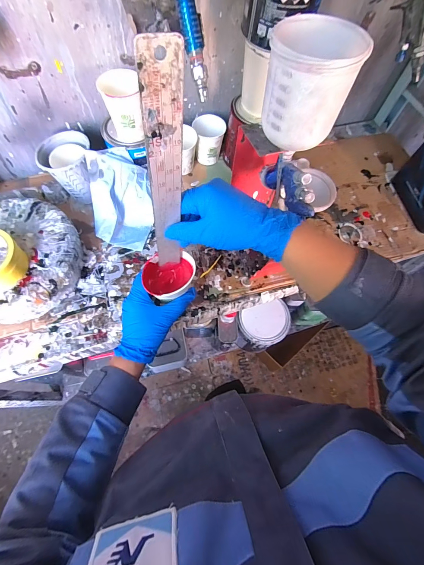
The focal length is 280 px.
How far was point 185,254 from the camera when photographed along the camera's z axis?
1.360 feet

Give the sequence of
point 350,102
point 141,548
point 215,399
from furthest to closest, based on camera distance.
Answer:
point 350,102 > point 215,399 > point 141,548

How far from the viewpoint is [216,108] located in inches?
23.57

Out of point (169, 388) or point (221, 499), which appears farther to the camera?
point (169, 388)

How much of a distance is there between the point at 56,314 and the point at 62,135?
335 mm

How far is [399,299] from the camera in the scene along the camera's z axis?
0.961 ft

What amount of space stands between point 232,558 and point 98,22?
0.650m

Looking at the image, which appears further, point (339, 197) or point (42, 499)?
point (339, 197)

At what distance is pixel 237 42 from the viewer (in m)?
0.495

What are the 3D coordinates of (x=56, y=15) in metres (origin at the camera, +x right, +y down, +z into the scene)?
(-0.225, -0.388, 0.386)

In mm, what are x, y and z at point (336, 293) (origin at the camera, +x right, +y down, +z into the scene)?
(138, 11, 316)

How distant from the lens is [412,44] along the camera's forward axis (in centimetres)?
40.2

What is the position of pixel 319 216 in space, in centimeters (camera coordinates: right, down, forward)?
(23.9, -14.9, 62.4)

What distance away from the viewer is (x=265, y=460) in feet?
0.931

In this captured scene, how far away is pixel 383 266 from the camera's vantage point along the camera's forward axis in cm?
29.9

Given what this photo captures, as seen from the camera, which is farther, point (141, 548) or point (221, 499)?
point (221, 499)

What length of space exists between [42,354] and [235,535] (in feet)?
1.317

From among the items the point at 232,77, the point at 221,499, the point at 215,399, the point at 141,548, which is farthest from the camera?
the point at 232,77

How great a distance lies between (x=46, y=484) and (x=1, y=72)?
57.4 centimetres

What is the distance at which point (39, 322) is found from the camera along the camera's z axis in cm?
49.8

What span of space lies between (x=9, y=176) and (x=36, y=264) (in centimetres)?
28.5

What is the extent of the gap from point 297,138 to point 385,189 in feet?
1.580

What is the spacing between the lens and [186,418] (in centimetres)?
36.7
